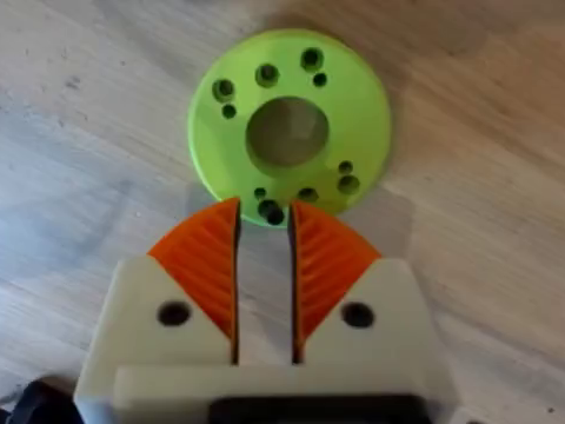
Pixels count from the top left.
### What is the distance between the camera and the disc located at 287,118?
Maybe 8.1 inches.

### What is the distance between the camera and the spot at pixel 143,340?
Maybe 5.1 inches.

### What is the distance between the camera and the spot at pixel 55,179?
Maybe 8.7 inches.

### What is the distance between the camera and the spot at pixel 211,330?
Maybe 5.3 inches.

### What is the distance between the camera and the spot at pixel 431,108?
Maybe 8.2 inches.

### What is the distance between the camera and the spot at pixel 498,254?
Maybe 9.5 inches.

